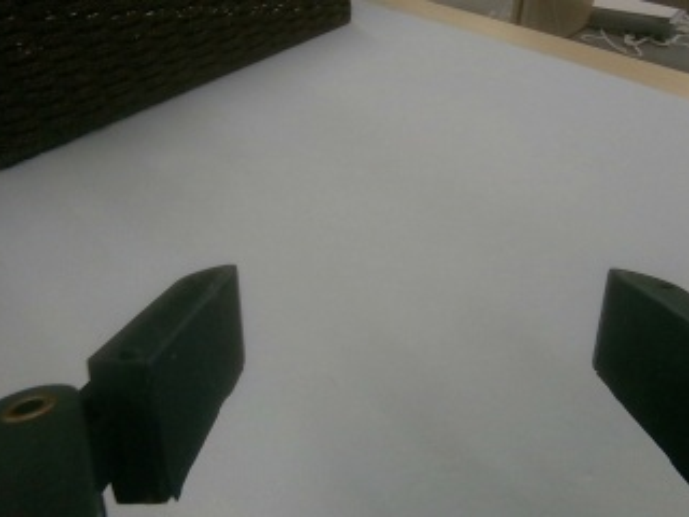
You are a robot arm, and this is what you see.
1. Find the depth of the surface at (582, 457). (Unit: cm)
18.1 cm
2. The surface at (685, 121) from the surface at (444, 22), distance? (Unit: cm)
26.5 cm
3. how far between the surface at (541, 225) and the surface at (259, 199)
(Unit: cm)
17.9 cm
4. What's the distance from my viewpoint to the surface at (186, 229)? (Unit: cm)
29.8 cm
5. Less than 20 cm between the lens and the surface at (444, 22)?
no
6. From the surface at (186, 229), how far is the surface at (80, 330)? (Unit: cm)
8.2 cm
7. Which is farther away in this picture, the surface at (685, 121) or the surface at (80, 330)?
the surface at (685, 121)
